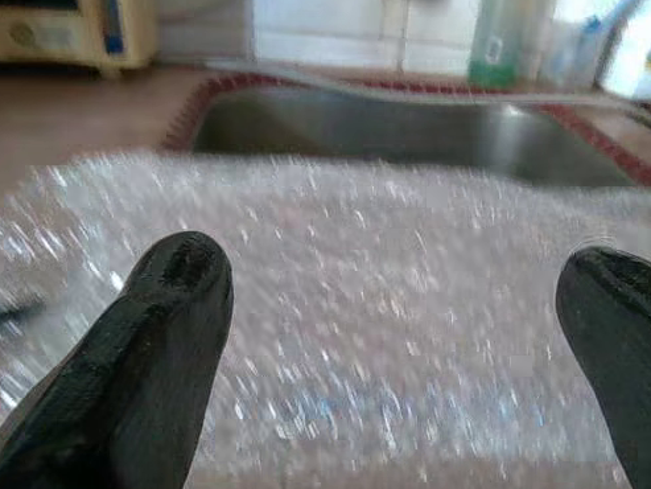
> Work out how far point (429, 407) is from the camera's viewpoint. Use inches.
8.0 inches
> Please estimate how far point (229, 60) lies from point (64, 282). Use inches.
18.1 inches
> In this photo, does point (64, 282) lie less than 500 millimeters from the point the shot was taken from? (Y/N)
Y
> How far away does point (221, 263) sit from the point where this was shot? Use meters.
0.098 meters
